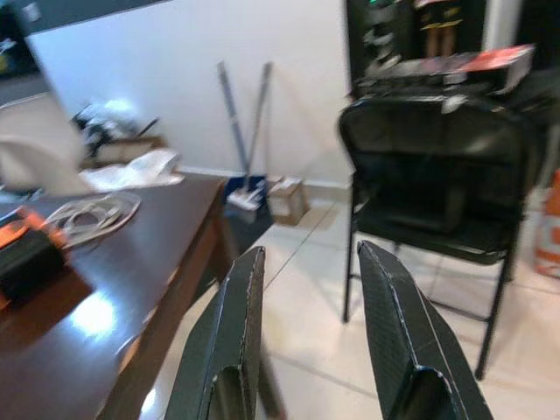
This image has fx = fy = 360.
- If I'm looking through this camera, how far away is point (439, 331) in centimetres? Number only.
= 7.4
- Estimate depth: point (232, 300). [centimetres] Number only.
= 8.6
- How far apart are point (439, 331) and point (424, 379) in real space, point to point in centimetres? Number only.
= 1.1
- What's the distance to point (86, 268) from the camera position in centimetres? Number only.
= 44.4
